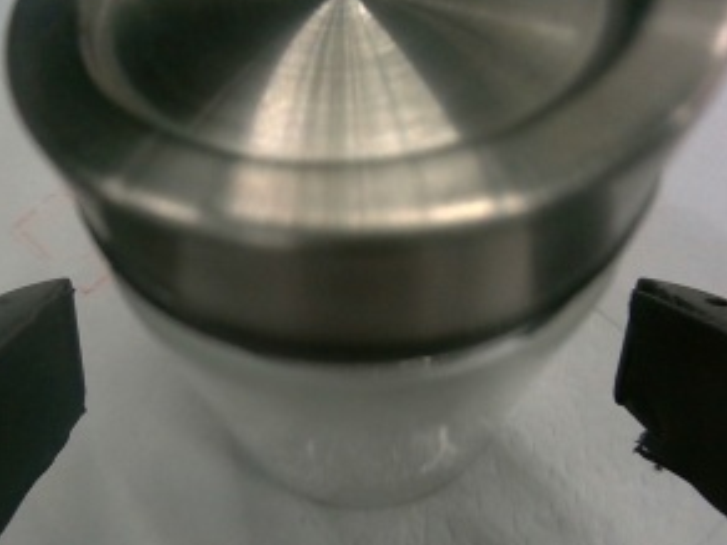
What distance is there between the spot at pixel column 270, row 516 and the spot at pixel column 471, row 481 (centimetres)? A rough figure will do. approximately 5 cm
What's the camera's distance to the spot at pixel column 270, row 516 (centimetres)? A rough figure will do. approximately 13 cm
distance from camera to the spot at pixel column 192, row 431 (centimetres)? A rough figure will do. approximately 14 cm
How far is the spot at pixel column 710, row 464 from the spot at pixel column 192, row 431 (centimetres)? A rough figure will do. approximately 11 cm
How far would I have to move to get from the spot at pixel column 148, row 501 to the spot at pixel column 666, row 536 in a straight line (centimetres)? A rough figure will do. approximately 12 cm
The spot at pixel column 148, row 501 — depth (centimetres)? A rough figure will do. approximately 13 cm
